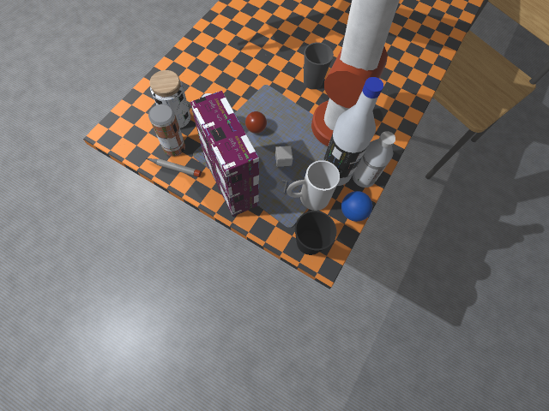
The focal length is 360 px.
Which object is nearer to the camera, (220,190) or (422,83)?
(220,190)

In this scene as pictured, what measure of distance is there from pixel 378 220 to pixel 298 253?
109.7 centimetres

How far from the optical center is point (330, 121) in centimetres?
84.2

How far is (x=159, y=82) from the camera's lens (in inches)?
30.44

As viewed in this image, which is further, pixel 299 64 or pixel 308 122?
pixel 299 64

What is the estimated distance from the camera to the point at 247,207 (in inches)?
31.27

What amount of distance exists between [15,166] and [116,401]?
4.058ft

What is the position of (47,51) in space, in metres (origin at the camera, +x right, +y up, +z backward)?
(-1.318, 0.894, -2.081)

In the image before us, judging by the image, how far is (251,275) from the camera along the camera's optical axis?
1.639 meters

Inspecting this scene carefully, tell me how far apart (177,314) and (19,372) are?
0.646 m

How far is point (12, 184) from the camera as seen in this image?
1.753 m

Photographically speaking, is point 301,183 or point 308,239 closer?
point 301,183

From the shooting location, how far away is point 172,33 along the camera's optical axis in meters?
2.181

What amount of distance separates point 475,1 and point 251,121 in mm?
857

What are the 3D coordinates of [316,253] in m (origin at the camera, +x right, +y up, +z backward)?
(0.090, -0.105, -0.779)

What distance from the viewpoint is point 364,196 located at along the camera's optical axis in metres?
0.769

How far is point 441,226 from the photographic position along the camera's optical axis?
69.98 inches
